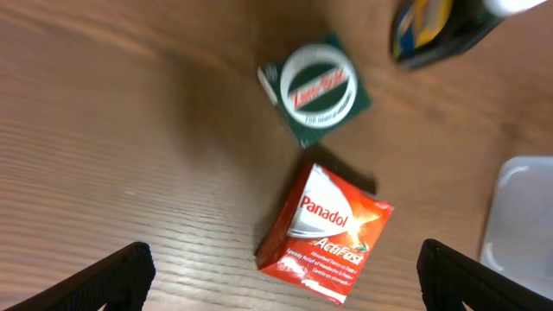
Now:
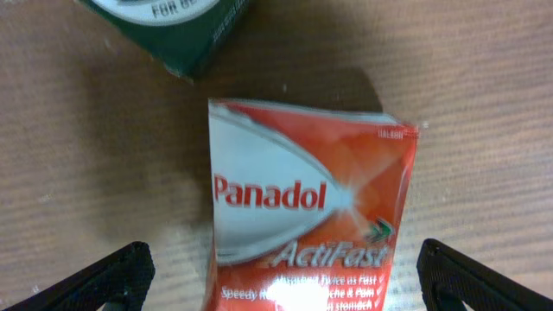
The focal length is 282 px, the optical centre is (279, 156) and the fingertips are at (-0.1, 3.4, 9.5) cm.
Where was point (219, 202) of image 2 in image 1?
[302, 207]
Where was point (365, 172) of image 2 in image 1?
[365, 218]
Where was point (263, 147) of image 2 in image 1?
[330, 191]
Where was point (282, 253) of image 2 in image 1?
[319, 241]
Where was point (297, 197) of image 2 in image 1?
[335, 218]
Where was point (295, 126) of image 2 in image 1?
[344, 187]
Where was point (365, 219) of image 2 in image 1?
[358, 239]
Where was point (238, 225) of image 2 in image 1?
[307, 221]
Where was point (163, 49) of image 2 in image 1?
[302, 135]
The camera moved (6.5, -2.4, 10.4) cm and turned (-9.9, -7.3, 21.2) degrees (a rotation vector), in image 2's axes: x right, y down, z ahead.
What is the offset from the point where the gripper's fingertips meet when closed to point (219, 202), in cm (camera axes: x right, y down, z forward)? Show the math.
Match in image 1: (302, 207)
Lens distortion: small
With the camera's turn undone = (302, 207) rotated by (9.9, 7.3, -21.2) degrees = (346, 141)
Disparity in x = 346 - 219 = 127 px
Pixels from centre = 346 - 279 = 67 px
Depth = (focal length × move right - pixels from centre × move ahead) / disparity = (282 × 6.5 - 67 × 10.4) / 127 = (1833 - 696.8) / 127 = 1136.2 / 127 = 8.9 cm
Right of the camera = (x - centre x) × depth / focal length = (219 - 279) × 8.9 / 282 = -1.9 cm
Down from the camera = (y - centre y) × depth / focal length = (202 - 156) × 8.9 / 282 = 1.5 cm
From the fingertips = (right, down, depth) - fingertips = (-1.9, 1.5, 8.9) - (-0.1, 3.4, 9.5) = (-1.8, -1.9, -0.6) cm
Between the fingers? no
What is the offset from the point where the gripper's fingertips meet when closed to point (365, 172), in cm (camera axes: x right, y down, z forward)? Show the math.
Match in image 1: (365, 218)
Lens distortion: small
With the camera's turn undone = (365, 218) rotated by (9.9, 7.3, -21.2) degrees = (413, 128)
Disparity in x = 413 - 365 = 48 px
Pixels from centre = 413 - 279 = 134 px
Depth = (focal length × move right - pixels from centre × move ahead) / disparity = (282 × 6.5 - 134 × 10.4) / 48 = (1833 - 1393.6) / 48 = 439.4 / 48 = 9.2 cm
Right of the camera = (x - centre x) × depth / focal length = (365 - 279) × 9.2 / 282 = 2.8 cm
Down from the camera = (y - centre y) × depth / focal length = (172 - 156) × 9.2 / 282 = 0.5 cm
From the fingertips = (right, down, depth) - fingertips = (2.8, 0.5, 9.2) - (-0.1, 3.4, 9.5) = (2.9, -2.9, -0.3) cm
Between the fingers? no
